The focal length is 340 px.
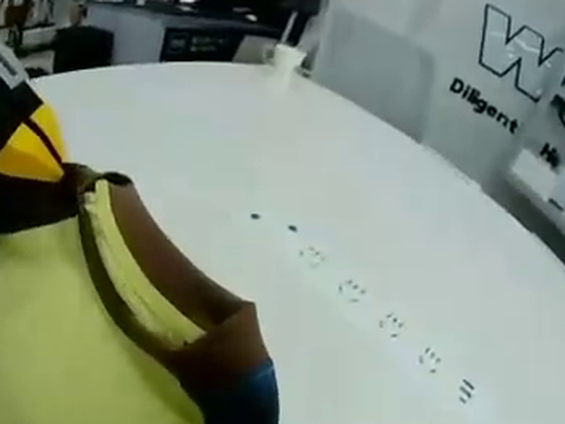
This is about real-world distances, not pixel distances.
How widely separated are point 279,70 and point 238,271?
635mm

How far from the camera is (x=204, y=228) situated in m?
0.264

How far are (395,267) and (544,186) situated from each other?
1667mm

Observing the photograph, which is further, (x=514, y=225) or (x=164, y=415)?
(x=514, y=225)

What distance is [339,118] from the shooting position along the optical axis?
651 mm

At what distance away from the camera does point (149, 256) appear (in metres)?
0.147

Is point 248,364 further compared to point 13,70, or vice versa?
point 13,70

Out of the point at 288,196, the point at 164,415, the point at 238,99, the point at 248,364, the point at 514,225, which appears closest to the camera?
the point at 248,364

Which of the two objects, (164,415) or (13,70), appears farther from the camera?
(13,70)

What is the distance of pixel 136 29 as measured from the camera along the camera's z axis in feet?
5.848

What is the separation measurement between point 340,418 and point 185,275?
0.123 meters

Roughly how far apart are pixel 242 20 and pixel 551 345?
2.317 m

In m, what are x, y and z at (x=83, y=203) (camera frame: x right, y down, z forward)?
(-0.111, -0.010, 0.170)

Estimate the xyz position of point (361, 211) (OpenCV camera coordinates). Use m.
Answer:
(0.088, -0.003, 0.374)

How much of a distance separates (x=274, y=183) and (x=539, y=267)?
0.518 meters

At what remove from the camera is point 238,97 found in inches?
22.04

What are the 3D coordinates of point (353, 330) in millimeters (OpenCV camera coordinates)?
(52, 83, 229)

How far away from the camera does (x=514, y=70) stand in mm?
1747

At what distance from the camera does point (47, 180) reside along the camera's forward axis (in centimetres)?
17.8

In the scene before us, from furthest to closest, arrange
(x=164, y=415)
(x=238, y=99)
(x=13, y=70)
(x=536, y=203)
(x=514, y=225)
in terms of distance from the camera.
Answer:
(x=536, y=203)
(x=514, y=225)
(x=238, y=99)
(x=13, y=70)
(x=164, y=415)

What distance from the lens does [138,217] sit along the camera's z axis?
164 mm

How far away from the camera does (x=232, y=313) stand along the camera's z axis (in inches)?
4.87

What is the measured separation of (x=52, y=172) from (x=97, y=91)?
0.338 m
